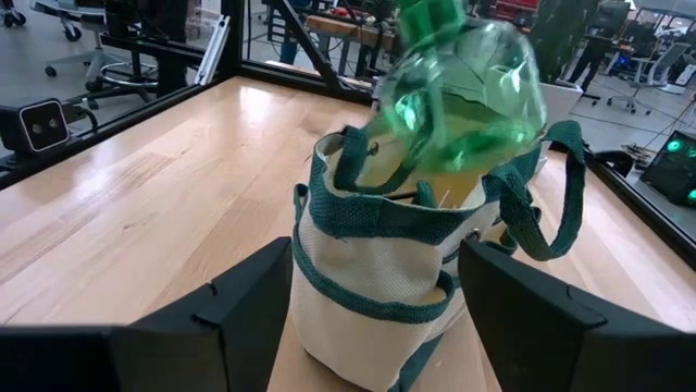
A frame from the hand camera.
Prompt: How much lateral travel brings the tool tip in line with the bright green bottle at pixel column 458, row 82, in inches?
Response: right by 1 inch

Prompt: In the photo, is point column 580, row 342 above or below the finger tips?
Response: below

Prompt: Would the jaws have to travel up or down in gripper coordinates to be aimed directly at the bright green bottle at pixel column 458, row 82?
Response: up

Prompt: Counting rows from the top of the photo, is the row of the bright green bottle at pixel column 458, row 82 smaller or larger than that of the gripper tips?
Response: smaller

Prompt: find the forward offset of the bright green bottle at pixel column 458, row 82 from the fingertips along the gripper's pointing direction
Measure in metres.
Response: about 0.04 metres

